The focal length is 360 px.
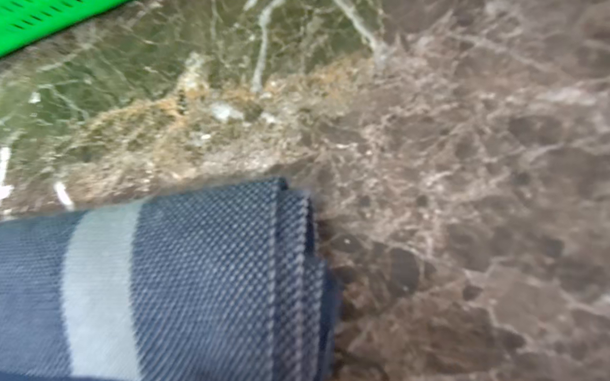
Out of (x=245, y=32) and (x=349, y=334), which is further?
(x=245, y=32)

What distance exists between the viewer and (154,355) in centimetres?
9.9

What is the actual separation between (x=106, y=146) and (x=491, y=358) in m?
0.168

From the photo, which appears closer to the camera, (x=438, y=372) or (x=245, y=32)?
(x=438, y=372)

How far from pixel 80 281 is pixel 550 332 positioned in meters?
0.139

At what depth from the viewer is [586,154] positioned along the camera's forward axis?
0.369 feet

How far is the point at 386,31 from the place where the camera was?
0.448ft

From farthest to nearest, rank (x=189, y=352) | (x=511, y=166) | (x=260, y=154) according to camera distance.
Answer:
(x=260, y=154), (x=511, y=166), (x=189, y=352)

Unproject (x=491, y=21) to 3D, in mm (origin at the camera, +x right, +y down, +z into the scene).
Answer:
(52, -45, 128)

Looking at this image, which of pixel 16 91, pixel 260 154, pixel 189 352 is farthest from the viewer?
pixel 16 91

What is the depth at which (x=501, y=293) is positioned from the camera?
0.354 feet

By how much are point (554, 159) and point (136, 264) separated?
0.395 feet

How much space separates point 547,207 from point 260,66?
10.1 cm

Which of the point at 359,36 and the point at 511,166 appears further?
the point at 359,36

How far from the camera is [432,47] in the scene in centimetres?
13.1

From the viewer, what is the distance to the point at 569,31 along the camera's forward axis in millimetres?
122

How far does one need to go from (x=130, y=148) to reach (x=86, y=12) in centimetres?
7.1

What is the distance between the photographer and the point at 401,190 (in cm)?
12.1

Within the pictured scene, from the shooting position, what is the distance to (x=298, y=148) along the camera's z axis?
13.5cm

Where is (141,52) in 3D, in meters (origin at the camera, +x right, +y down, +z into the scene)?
(-0.079, -0.062, 0.169)

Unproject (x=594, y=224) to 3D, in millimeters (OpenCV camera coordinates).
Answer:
(70, 9, 108)

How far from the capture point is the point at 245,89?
147 mm
